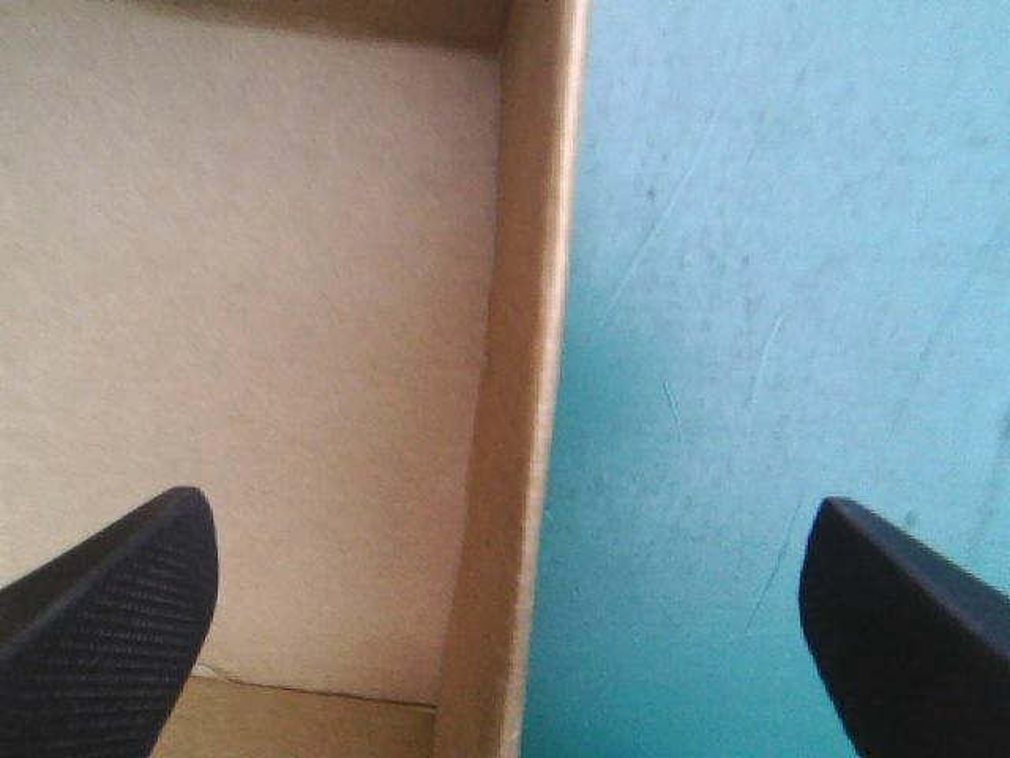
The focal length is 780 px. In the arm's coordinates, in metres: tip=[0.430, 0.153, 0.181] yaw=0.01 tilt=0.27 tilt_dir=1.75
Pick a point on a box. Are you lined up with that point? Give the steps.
Box: at (286, 213)
Going straight down, the gripper lands at: (511, 547)
Offset right in the picture ~ -0.064 m
Offset up in the picture ~ 0.058 m
Picture right, in the arm's axes = (cos(yaw), sin(yaw)) = (cos(0.01), sin(0.01)) = (1.000, 0.010)
Picture up, in the arm's axes = (-sin(yaw), cos(yaw)) = (-0.010, 1.000)
Move = offset right * picture right + offset up * picture up = -0.064 * (1.000, 0.010) + 0.058 * (-0.010, 1.000) = (-0.065, 0.057) m
Target = tip + move = (0.430, 0.153) + (-0.065, 0.057) = (0.365, 0.210) m
Distance to move = sqrt((-0.065)**2 + 0.057**2) = 0.086 m
Lined up (within 0.02 m)? 0.086 >= 0.02, so no
